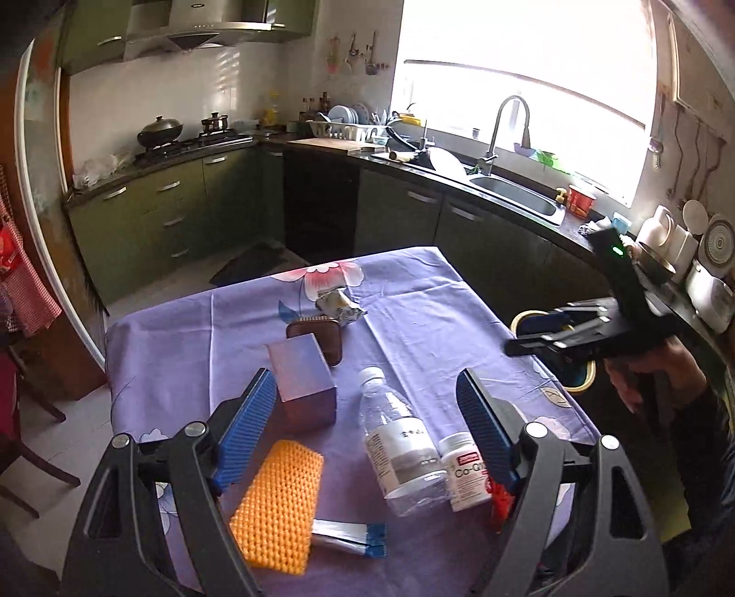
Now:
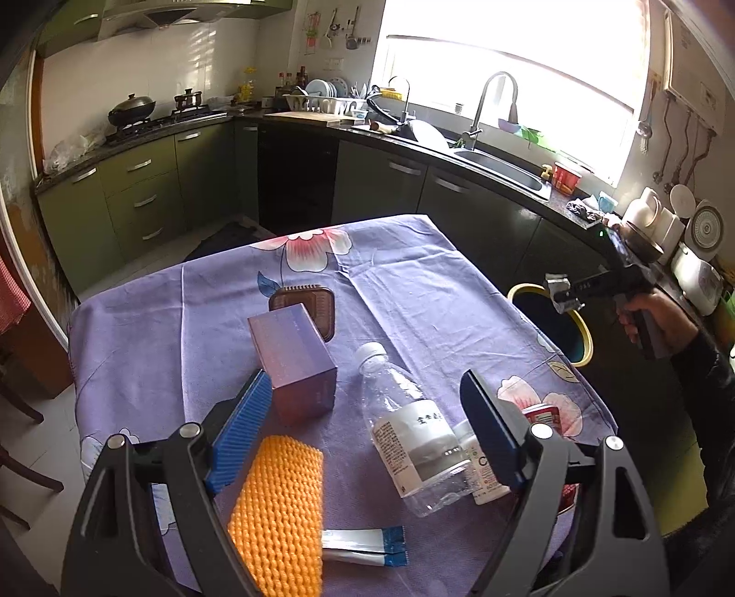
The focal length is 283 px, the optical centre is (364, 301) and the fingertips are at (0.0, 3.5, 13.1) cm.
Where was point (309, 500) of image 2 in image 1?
[306, 492]
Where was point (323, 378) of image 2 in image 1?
[325, 395]
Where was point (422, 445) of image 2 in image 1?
[402, 454]
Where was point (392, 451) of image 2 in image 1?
[379, 458]
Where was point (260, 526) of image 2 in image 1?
[263, 508]
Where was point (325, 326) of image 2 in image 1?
[333, 352]
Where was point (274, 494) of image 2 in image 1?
[278, 485]
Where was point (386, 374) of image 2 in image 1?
[380, 394]
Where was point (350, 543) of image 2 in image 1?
[337, 532]
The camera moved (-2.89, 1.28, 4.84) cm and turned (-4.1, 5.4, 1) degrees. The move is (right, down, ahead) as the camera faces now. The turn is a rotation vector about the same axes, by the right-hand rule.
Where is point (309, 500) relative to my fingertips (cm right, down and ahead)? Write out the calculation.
In image 1: (306, 492)
Lens distortion: too large to triangulate
Depth ≈ 16.5 cm
Right of the camera ≈ -4.0 cm
Down from the camera ≈ 14.4 cm
From the fingertips = (right, down, depth) − fingertips = (-4.0, 14.4, 16.5) − (0.0, 3.5, 13.1) = (-4.0, 10.9, 3.4) cm
Would closing now pinch that exact spot? no
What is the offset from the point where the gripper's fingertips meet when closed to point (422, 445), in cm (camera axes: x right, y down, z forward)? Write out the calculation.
In image 1: (402, 454)
Lens distortion: large, but it has little effect on this depth
Without the rotation = (402, 454) rotated by (4.1, -5.4, -1) degrees = (377, 427)
Shift in x = 377 − 422 = -45 px
Pixels from centre = 377 − 364 = 13 px
Depth = (focal length × move right − pixels from centre × move ahead) ÷ shift = (283 × (-2.89) − 13 × 4.84) ÷ (-45) = (-817.87 − 62.92) ÷ (-45) = -880.79 ÷ (-45) = 19.6 cm
Right of the camera ≈ 4.5 cm
Down from the camera ≈ 11.2 cm
From the fingertips = (right, down, depth) − fingertips = (4.5, 11.2, 19.6) − (0.0, 3.5, 13.1) = (4.5, 7.7, 6.5) cm
Would closing now pinch that exact spot? no
